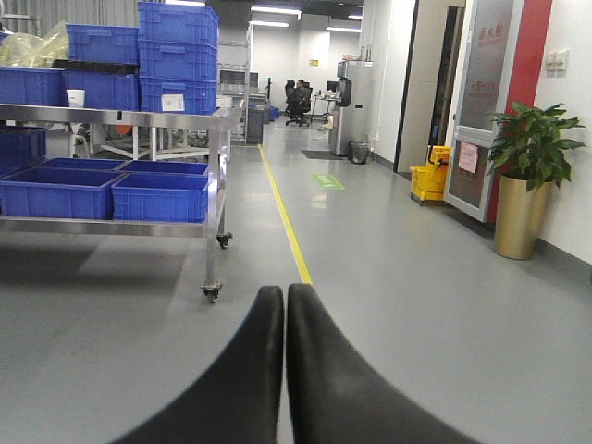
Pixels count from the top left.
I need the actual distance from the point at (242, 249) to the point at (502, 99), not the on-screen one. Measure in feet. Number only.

6.8

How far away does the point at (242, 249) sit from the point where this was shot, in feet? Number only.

9.3

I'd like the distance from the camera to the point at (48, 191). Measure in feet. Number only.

6.4

